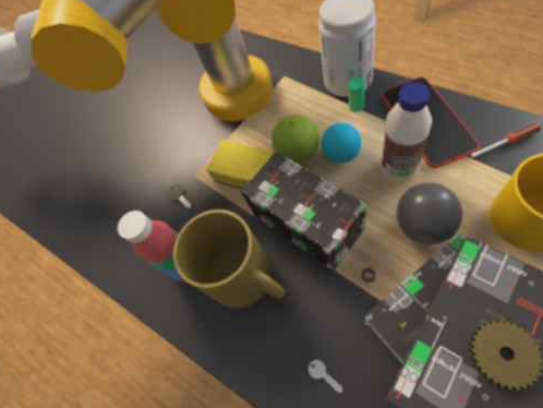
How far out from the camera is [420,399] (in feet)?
1.073

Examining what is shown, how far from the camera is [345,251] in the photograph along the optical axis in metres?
0.446

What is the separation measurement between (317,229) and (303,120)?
169 millimetres

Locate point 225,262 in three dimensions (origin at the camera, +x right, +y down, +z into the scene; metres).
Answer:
(-0.062, 0.078, 0.487)

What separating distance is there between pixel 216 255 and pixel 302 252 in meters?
0.116

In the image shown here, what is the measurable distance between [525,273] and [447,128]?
0.231 metres

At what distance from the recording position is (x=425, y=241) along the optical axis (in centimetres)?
40.9

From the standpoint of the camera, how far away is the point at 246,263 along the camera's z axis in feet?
1.228

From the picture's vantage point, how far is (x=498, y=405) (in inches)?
12.33

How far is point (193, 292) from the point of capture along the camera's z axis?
0.481 meters

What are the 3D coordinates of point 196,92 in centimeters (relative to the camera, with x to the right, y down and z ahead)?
(-13.3, -19.9, 64.9)

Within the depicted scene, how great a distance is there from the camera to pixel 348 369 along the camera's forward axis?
0.404m

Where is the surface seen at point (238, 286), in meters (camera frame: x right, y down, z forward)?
(-0.035, 0.089, 0.391)

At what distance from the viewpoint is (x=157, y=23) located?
76.4 centimetres

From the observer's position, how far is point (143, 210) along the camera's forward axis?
0.557 metres
